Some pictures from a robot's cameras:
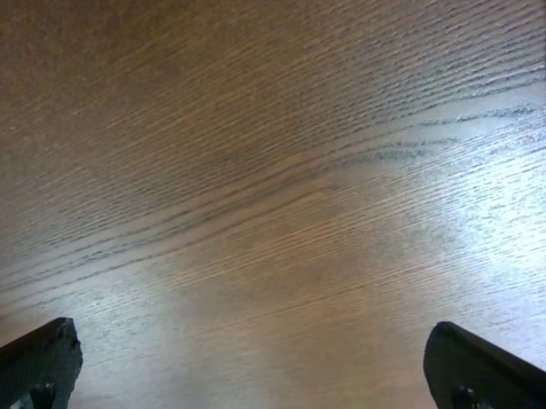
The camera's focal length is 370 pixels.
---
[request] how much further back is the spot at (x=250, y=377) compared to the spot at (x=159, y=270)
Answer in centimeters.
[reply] 5.4 cm, approximately.
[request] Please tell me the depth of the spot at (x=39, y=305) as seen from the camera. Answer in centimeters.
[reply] The spot at (x=39, y=305) sits about 24.8 cm away.
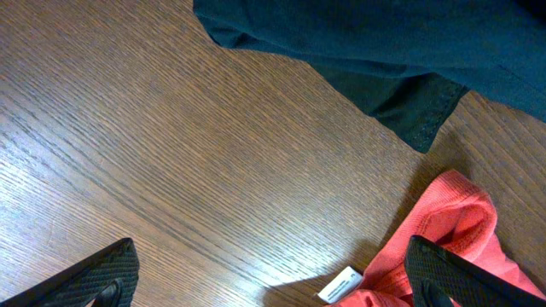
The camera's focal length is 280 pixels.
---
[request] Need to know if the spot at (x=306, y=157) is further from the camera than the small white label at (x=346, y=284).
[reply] No.
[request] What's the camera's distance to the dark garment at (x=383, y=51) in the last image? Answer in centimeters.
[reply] It's roughly 10.3 cm from the lens.
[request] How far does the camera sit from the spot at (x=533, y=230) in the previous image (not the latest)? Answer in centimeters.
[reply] Maybe 21.5 cm.
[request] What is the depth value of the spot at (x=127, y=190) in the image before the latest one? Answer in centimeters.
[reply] Its depth is about 20.3 cm.
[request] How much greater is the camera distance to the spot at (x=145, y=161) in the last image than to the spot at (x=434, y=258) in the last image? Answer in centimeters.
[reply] 9.0 cm behind.
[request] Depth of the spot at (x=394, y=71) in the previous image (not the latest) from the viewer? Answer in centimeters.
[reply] About 17.1 cm.
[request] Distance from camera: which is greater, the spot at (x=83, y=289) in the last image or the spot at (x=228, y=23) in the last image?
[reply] The spot at (x=228, y=23) in the last image is deeper.
